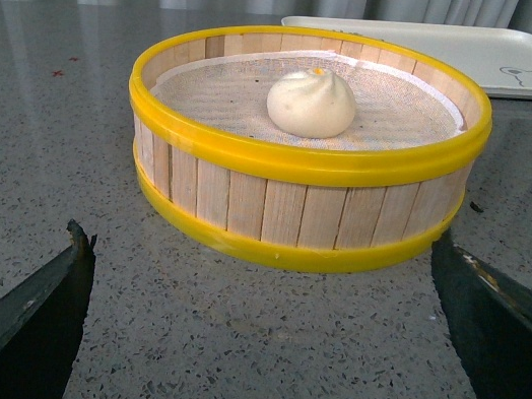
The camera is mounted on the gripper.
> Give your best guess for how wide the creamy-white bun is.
Approximately 0.057 meters
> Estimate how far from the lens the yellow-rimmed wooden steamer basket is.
Approximately 0.183 meters
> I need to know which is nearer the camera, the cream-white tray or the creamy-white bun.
The creamy-white bun
